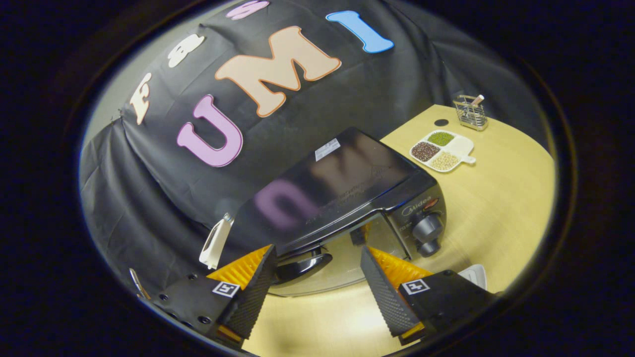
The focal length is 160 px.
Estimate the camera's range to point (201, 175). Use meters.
0.611 meters
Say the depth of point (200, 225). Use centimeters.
68.2 centimeters
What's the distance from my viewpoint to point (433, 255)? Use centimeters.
20.3 centimeters
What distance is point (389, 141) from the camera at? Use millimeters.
536 millimeters
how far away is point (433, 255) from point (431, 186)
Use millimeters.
196 millimeters
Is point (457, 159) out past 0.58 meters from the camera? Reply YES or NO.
NO
